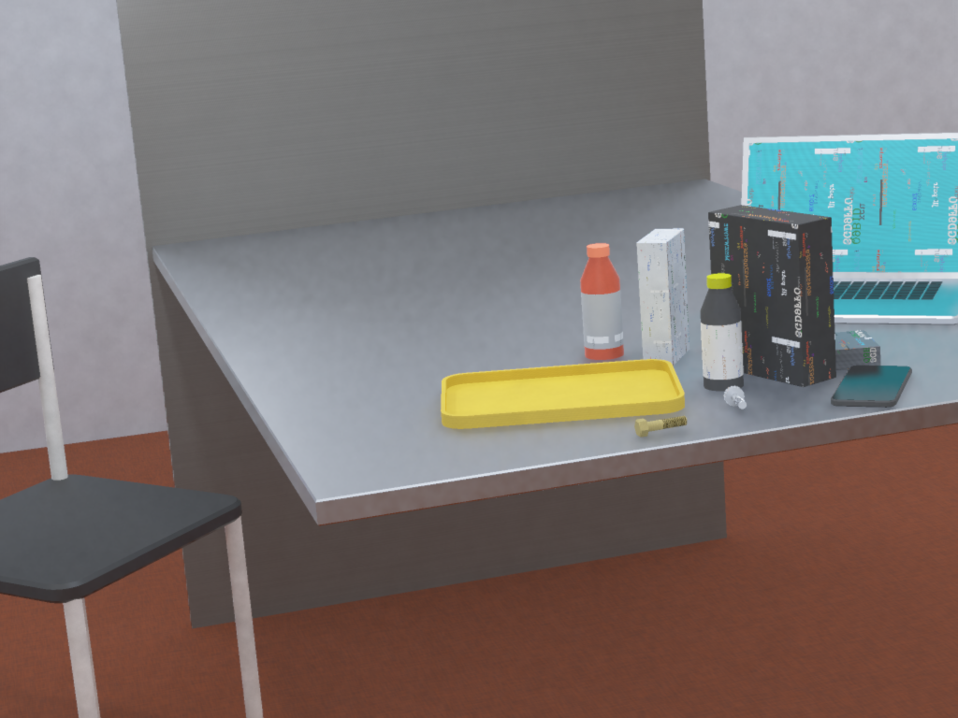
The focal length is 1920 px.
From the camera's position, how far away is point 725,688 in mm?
3398

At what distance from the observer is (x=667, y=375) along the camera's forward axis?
8.120 feet

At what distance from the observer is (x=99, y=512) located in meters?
3.150

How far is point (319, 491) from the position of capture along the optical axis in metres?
2.126

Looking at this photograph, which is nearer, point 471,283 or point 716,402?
point 716,402

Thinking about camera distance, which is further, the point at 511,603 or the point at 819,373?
the point at 511,603

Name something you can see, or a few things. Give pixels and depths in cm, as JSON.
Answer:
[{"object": "bolt", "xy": [734, 396], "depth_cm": 230.9}, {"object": "bottle", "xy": [602, 306], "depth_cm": 256.9}]

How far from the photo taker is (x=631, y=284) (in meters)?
3.026

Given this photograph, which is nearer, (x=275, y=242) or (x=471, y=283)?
(x=471, y=283)

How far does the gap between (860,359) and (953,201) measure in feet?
1.705

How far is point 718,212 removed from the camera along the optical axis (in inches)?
96.39

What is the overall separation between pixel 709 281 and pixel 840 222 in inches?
23.82

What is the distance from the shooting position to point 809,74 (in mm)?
5497

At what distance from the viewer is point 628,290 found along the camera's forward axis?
2989mm

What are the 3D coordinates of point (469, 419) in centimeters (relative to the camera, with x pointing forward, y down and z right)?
(231.6, 7.3, -1.2)

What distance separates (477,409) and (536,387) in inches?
4.48

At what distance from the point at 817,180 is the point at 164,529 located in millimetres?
1154

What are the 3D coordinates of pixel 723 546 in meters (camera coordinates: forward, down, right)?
(4.089, 0.399, 0.520)
